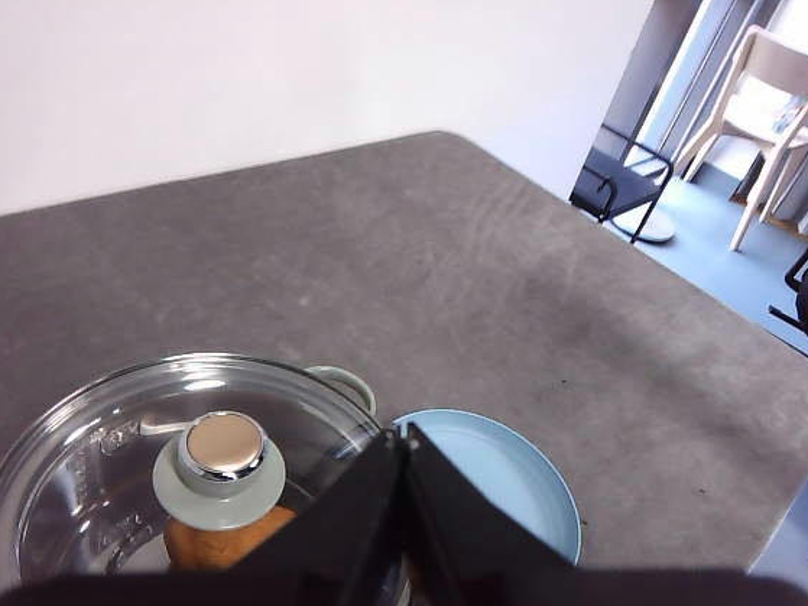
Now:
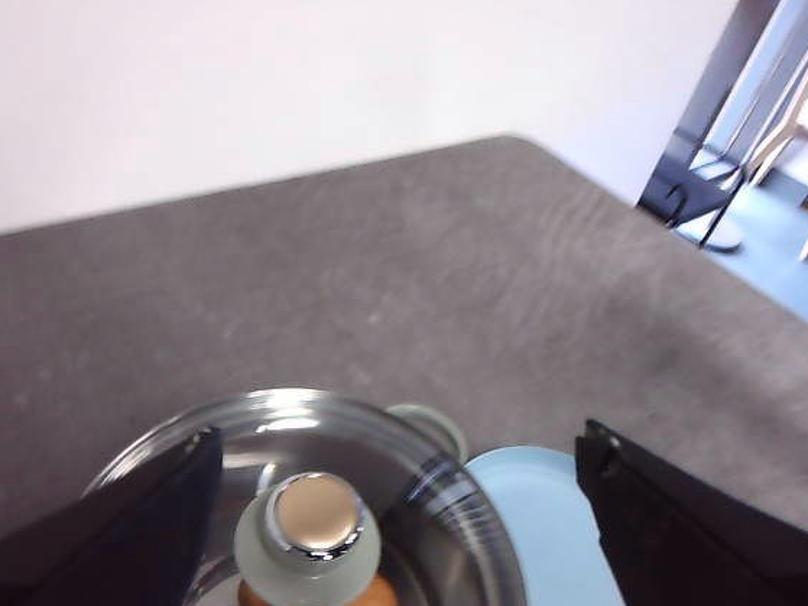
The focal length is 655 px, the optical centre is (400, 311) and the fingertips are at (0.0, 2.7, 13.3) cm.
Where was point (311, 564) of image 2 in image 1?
[221, 486]
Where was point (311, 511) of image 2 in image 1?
[220, 441]
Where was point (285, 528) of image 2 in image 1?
[197, 456]
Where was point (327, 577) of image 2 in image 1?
[236, 499]
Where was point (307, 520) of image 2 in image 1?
[216, 448]
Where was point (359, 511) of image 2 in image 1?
[262, 440]
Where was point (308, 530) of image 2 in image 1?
[217, 456]
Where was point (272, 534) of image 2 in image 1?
[186, 463]
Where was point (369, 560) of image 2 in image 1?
[274, 484]
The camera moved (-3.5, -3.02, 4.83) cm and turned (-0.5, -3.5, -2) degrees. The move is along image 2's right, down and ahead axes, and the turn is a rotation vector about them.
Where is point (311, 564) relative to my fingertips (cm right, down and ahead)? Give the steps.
Same point in image 1: (221, 486)
Lens distortion: small
Without the rotation = (221, 486) rotated by (0.5, 3.5, 2) degrees = (258, 472)
Shift in y = 472 - 564 = -92 px
Pixels from centre = 472 - 311 = 161 px
Depth = (focal length * move down - pixels from centre * move ahead) / shift = (655 * (-3.02) - 161 * 4.83) / (-92) = (-1978.1 - 777.63) / (-92) = -2755.73 / (-92) = 30.0 cm
Right of the camera = (x - centre x) * depth / focal length = (311 - 400) * 30.0 / 655 = -4.1 cm
Down from the camera = (y - centre y) * depth / focal length = (564 - 311) * 30.0 / 655 = 11.6 cm
From the fingertips = (right, down, depth) - fingertips = (-4.1, 11.6, 30.0) - (0.0, 2.7, 13.3) = (-4.1, 8.9, 16.7) cm
Would closing now pinch that exact spot? no
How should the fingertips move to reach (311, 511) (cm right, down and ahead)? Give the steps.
Same point in image 1: (220, 441)
Lens distortion: small
Without the rotation = (220, 441) rotated by (0.5, 3.5, 2) degrees = (258, 428)
Shift in y = 428 - 511 = -83 px
Pixels from centre = 428 - 311 = 117 px
Depth = (focal length * move down - pixels from centre * move ahead) / shift = (655 * (-3.02) - 117 * 4.83) / (-83) = (-1978.1 - 565.11) / (-83) = -2543.21 / (-83) = 30.6 cm
Right of the camera = (x - centre x) * depth / focal length = (311 - 400) * 30.6 / 655 = -4.2 cm
Down from the camera = (y - centre y) * depth / focal length = (511 - 311) * 30.6 / 655 = 9.3 cm
From the fingertips = (right, down, depth) - fingertips = (-4.2, 9.3, 30.6) - (0.0, 2.7, 13.3) = (-4.2, 6.6, 17.3) cm
Would closing now pinch that exact spot? no
